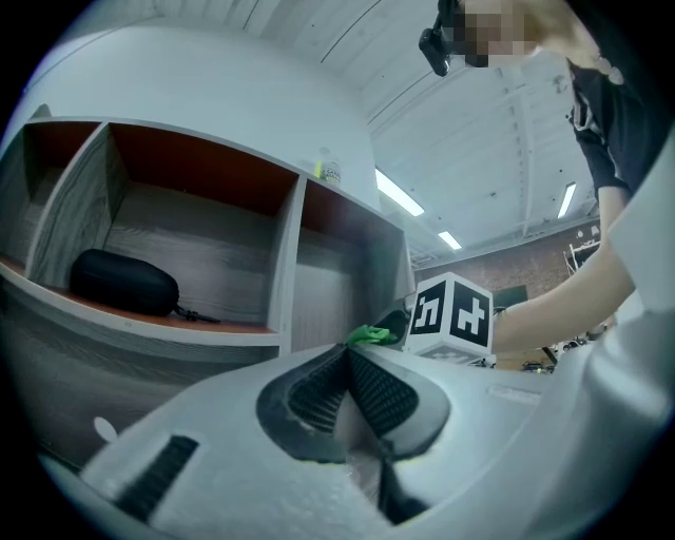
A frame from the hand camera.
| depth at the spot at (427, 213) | 278 centimetres |
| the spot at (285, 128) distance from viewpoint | 37 centimetres |
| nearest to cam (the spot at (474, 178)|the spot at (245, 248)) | the spot at (245, 248) |
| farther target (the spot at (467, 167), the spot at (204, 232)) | the spot at (467, 167) |
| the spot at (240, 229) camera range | 25 centimetres |
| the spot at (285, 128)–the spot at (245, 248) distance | 40 centimetres |
